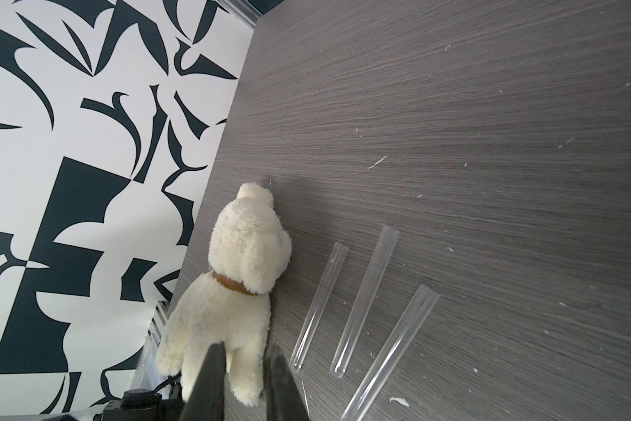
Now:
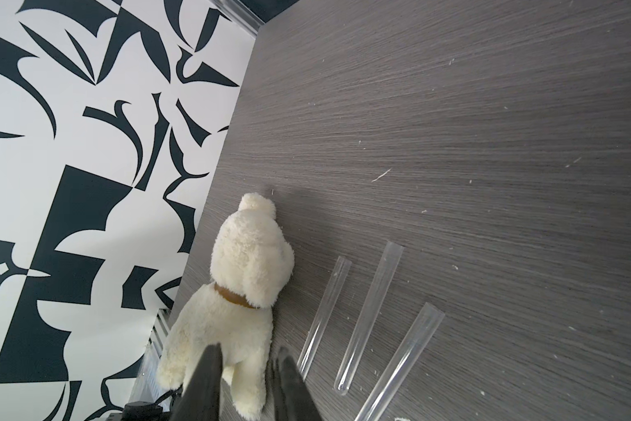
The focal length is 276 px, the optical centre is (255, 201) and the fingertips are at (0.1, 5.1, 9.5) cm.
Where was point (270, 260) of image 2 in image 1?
[268, 246]
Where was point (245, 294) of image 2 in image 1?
[243, 280]
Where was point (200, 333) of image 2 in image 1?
[198, 320]
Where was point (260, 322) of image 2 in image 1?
[257, 309]
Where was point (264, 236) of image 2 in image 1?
[261, 222]
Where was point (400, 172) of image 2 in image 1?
[396, 158]
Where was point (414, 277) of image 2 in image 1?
[410, 260]
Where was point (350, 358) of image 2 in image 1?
[346, 341]
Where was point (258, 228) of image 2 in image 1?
[256, 215]
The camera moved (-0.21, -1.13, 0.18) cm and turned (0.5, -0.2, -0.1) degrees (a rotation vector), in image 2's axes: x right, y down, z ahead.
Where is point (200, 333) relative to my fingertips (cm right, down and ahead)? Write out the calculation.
Same point in image 1: (198, 320)
Lens distortion: small
Corrected for the turn = (198, 320) rotated by (-0.5, 0.2, 0.1) degrees = (199, 323)
Shift in y = 323 - 333 = -10 px
Pixels from centre = 323 - 201 = 122 px
Depth = (focal length × move down - pixels from centre × move ahead) / shift = (276 × (-1.13) - 122 × 0.18) / (-10) = (-311.88 - 21.96) / (-10) = -333.84 / (-10) = 33.4 cm
Right of the camera ≈ -6.7 cm
Down from the camera ≈ 14.9 cm
From the fingertips = (right, down, depth) - fingertips = (-6.7, 14.9, 33.4) - (0.1, 5.1, 9.5) = (-6.8, 9.8, 23.9) cm
Between the fingers? no
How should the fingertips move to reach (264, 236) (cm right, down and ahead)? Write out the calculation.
Same point in image 1: (261, 222)
Lens distortion: small, but non-square pixels can throw off triangulation
Depth by eye ≈ 32.1 cm
Right of the camera ≈ 1.0 cm
Down from the camera ≈ 3.7 cm
From the fingertips = (right, down, depth) - fingertips = (1.0, 3.7, 32.1) - (0.1, 5.1, 9.5) = (0.9, -1.4, 22.6) cm
Between the fingers? no
